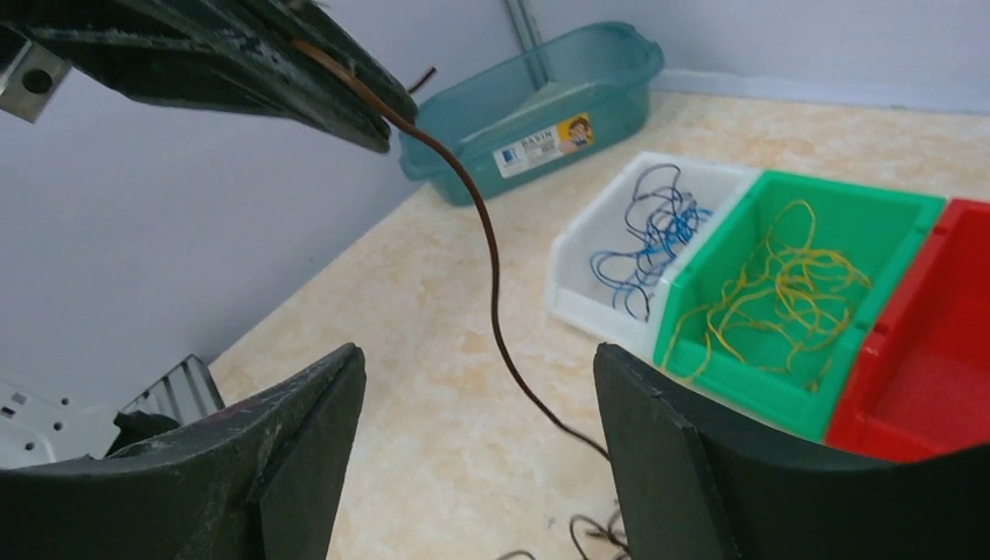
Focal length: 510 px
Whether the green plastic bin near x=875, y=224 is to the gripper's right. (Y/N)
Y

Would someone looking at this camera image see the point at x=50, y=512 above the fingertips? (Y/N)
N.

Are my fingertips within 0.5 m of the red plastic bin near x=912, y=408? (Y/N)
Y

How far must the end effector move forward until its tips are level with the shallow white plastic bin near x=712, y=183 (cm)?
Looks like 27.2 cm.

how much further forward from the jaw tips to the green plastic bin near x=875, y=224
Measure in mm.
Looks like 186 mm.

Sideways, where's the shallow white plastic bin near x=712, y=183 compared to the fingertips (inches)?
My estimate is 7.7 in to the right.

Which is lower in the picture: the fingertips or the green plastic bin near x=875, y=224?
The fingertips are lower in the picture.

